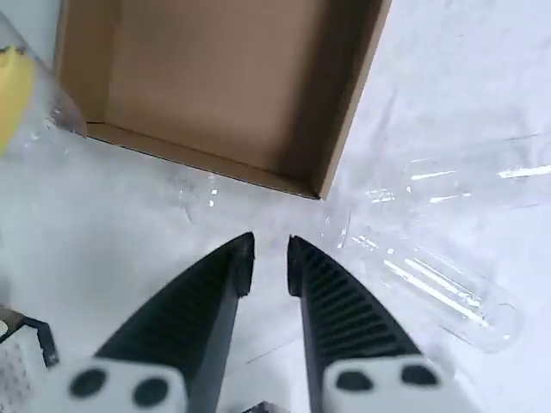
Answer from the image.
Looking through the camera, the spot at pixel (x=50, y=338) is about 29.7 centimeters away.
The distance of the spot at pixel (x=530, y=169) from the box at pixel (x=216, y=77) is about 22.0 centimeters.
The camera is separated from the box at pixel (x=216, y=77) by 27.0 centimeters.
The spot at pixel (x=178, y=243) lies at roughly 27.5 centimeters from the camera.
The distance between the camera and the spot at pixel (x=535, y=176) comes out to 26.1 centimeters.
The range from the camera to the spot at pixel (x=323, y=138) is 27.3 centimeters.
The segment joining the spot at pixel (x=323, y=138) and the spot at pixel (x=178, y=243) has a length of 12.5 centimeters.
